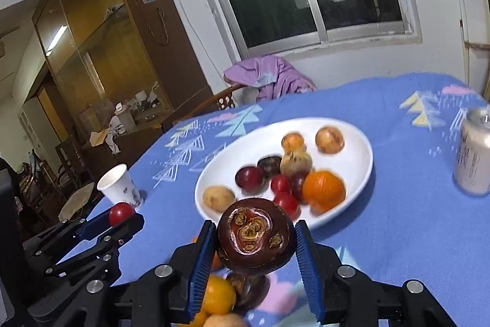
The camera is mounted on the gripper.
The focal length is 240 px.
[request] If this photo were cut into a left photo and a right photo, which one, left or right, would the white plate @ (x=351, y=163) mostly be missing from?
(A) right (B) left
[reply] B
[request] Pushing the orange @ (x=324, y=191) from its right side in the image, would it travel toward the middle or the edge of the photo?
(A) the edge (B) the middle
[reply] B
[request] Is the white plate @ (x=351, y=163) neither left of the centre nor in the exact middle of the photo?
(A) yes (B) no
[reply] A
